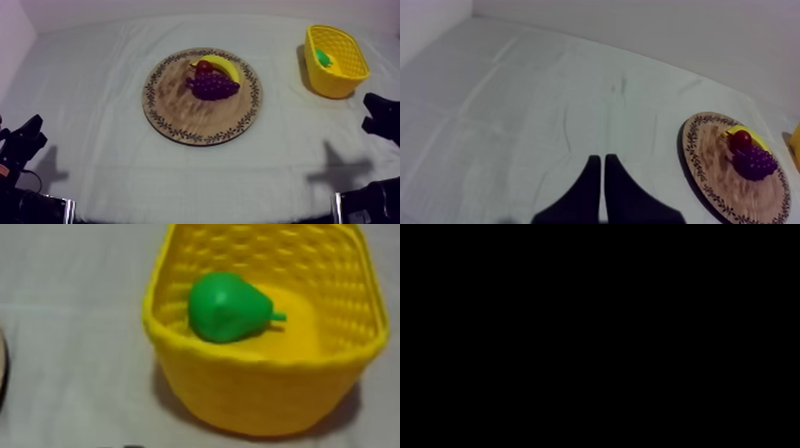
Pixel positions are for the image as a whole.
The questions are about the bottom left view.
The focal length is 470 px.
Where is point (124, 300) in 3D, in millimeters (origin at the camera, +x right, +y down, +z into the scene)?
(-78, -37, 475)

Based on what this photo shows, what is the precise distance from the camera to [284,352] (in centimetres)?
43.2

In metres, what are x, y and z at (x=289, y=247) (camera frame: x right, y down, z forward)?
(0.092, -0.090, 0.460)

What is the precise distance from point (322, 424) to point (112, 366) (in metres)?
0.19

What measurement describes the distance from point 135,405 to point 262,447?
0.11 m

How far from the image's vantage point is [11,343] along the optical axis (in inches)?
16.87

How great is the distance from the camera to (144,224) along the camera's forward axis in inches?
22.57

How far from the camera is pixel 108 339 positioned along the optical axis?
17.21 inches

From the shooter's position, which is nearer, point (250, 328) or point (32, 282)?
point (250, 328)

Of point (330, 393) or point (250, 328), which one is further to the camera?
point (250, 328)

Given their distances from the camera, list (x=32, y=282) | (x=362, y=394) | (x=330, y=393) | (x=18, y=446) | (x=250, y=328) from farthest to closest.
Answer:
(x=32, y=282), (x=250, y=328), (x=362, y=394), (x=18, y=446), (x=330, y=393)

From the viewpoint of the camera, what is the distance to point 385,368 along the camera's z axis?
0.42m

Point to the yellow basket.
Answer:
[262,387]

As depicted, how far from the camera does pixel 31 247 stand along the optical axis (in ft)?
1.78

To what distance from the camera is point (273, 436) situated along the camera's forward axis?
365mm

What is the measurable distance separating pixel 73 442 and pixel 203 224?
0.23 metres

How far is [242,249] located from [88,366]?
19.2 cm

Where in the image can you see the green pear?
[230, 305]

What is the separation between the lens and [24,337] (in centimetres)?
43.4
